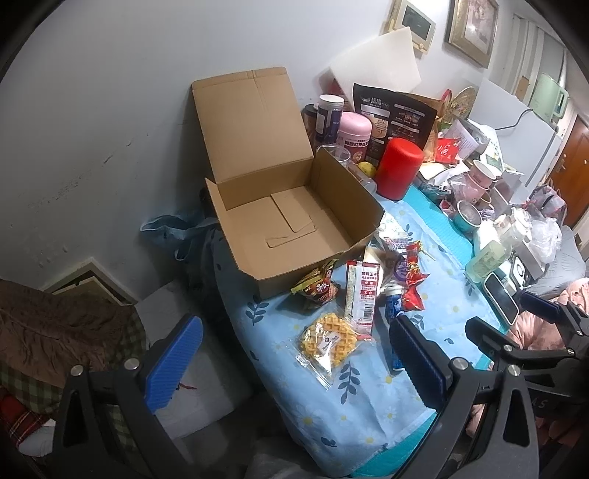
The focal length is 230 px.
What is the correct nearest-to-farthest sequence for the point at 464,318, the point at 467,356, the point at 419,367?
the point at 419,367
the point at 467,356
the point at 464,318

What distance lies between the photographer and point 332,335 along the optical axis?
333 millimetres

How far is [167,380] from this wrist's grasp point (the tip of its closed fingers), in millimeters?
82

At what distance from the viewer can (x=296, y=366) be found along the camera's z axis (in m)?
0.320

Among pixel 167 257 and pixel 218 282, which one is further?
pixel 167 257

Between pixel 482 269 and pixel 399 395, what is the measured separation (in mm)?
345

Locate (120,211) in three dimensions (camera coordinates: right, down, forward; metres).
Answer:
(-0.479, -0.102, 0.486)

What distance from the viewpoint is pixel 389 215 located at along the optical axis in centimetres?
48.1

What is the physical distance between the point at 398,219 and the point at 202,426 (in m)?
0.788

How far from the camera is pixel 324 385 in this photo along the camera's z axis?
30.6 cm

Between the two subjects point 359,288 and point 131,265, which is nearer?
point 359,288

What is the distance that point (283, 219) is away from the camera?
491 mm

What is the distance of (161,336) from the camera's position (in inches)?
23.19

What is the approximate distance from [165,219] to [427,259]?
27.07 inches

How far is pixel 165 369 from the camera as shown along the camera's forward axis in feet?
0.222

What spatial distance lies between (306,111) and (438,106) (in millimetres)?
360

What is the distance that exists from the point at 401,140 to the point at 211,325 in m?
0.775

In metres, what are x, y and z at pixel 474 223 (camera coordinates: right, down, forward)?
(0.526, -0.073, 0.502)

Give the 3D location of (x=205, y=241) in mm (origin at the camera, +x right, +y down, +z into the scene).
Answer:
(-200, -16, 487)

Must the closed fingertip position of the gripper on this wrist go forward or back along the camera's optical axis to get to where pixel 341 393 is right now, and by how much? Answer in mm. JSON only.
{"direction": "forward", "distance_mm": 168}

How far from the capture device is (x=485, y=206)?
0.532 metres

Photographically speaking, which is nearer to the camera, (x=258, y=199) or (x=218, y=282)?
(x=218, y=282)

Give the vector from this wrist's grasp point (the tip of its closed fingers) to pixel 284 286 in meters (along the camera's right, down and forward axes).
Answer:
(-0.015, 0.028, 0.247)

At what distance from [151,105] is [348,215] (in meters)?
0.501

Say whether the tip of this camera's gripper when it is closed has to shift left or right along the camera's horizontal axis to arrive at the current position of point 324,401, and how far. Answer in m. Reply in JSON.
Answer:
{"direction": "right", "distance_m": 0.047}

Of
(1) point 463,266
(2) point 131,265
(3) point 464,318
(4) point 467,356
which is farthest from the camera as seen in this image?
(2) point 131,265

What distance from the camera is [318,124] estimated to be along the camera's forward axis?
47.4cm
